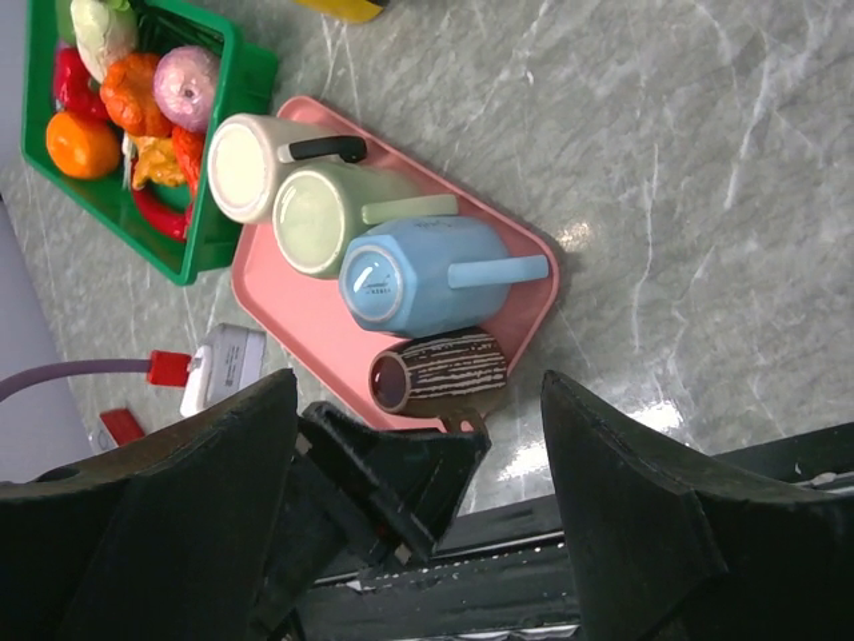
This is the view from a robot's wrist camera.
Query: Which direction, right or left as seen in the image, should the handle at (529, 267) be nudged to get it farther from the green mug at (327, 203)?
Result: right
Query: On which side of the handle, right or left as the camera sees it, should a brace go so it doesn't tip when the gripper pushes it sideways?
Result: right
